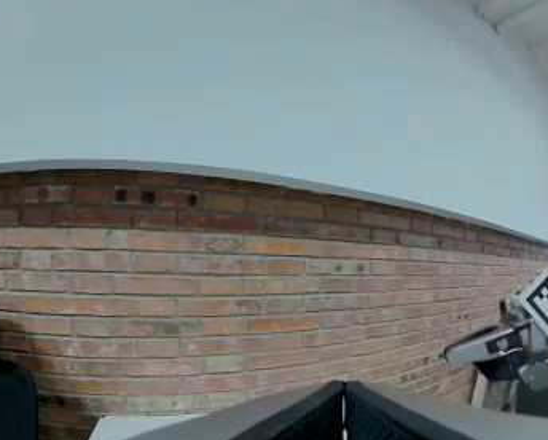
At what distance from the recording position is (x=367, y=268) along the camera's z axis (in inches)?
30.59

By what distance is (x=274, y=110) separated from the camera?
1.985ft

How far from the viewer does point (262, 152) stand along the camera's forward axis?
0.59 meters

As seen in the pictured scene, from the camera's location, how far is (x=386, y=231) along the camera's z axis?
2.650 feet

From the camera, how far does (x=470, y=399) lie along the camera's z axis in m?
0.85

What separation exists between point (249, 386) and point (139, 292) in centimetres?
42.6

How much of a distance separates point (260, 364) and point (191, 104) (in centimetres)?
72.8

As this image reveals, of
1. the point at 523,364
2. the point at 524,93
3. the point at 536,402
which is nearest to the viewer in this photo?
the point at 523,364

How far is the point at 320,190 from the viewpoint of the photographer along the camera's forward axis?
0.69 meters

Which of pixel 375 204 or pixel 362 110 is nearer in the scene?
pixel 362 110

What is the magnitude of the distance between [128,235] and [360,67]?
0.82 meters

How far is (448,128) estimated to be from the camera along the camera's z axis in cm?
75.0

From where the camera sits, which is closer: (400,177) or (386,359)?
(400,177)

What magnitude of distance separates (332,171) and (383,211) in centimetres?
31.6

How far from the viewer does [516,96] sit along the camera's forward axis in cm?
95.5

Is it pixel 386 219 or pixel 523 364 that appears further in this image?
pixel 386 219

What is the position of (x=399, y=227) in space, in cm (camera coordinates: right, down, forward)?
(46.3, 1.5, 82.2)

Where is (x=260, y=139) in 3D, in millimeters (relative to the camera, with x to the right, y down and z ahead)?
(-36, -193, 591)

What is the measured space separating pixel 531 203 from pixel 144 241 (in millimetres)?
1806

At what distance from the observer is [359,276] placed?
76.7 centimetres

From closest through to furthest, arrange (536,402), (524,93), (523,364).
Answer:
(523,364)
(536,402)
(524,93)

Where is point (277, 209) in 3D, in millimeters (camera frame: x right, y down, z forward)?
(11, -31, 730)

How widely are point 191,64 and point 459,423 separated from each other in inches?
29.17
